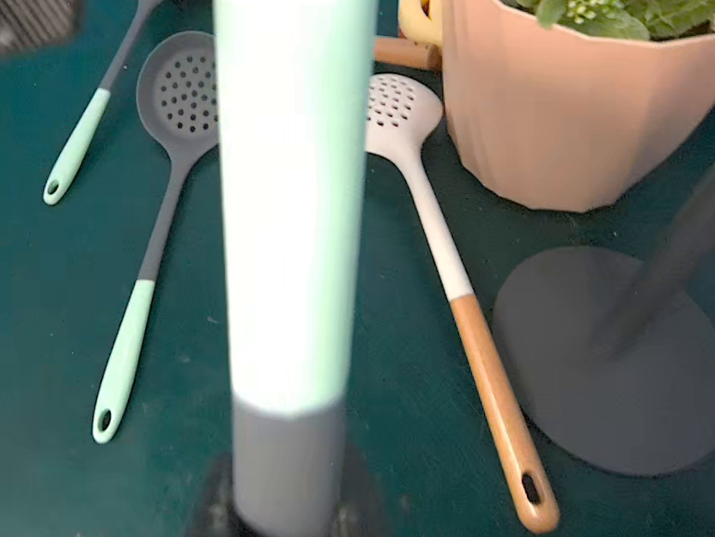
lens-to-spot at pixel (x=507, y=310) distance (mm): 437
Distance (the spot at pixel (x=41, y=347), the spot at pixel (x=45, y=515)) (mm): 109
the wooden handle @ (x=499, y=403) camera distance (mm): 387
the wooden handle @ (x=499, y=403) distance from the spot at pixel (x=608, y=185) (mm): 159
measured depth of the spot at pixel (x=41, y=347) (mm): 420
the spot at pixel (x=608, y=185) distance from viewpoint (mm): 426
greater camera distance (the spot at pixel (x=112, y=192), the spot at pixel (x=45, y=515)): spot at pixel (x=112, y=192)
